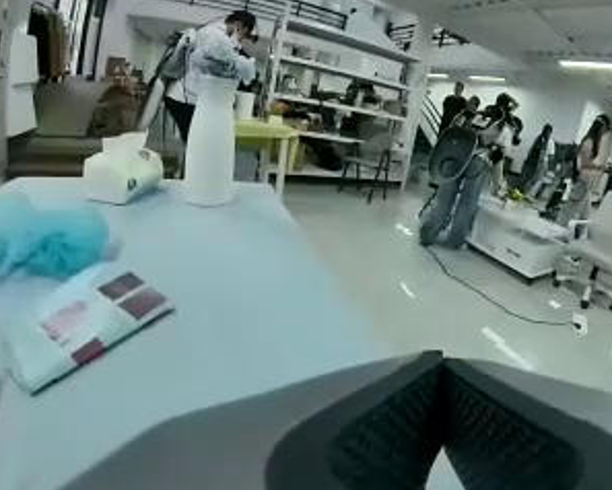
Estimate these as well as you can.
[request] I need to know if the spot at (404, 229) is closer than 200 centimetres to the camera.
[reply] no
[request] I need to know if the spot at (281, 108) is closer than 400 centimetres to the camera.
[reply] yes
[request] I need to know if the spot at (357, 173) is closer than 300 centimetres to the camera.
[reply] no
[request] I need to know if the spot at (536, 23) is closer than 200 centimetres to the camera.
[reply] no
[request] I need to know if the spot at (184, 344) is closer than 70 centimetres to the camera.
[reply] yes
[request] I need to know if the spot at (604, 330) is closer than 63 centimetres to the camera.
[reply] no
